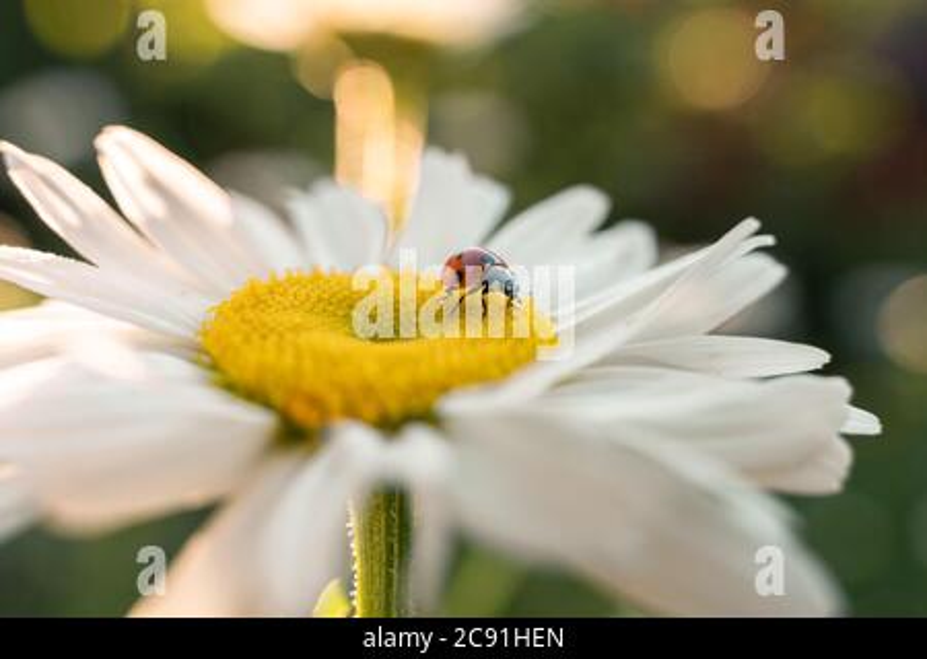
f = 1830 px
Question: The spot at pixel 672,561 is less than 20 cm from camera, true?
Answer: Yes

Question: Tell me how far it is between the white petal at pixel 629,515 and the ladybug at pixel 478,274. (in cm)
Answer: It's about 4.7 cm.

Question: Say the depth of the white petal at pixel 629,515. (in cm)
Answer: 11.7 cm, roughly.

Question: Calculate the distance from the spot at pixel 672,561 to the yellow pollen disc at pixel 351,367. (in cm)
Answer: Roughly 3.1 cm in a straight line.

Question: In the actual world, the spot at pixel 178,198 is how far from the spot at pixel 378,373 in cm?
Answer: About 4.8 cm apart.

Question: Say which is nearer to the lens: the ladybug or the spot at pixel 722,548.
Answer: Looks like the spot at pixel 722,548.

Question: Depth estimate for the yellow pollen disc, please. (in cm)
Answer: Roughly 13.9 cm.

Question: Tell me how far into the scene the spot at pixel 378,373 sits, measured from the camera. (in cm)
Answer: Approximately 13.8 cm.

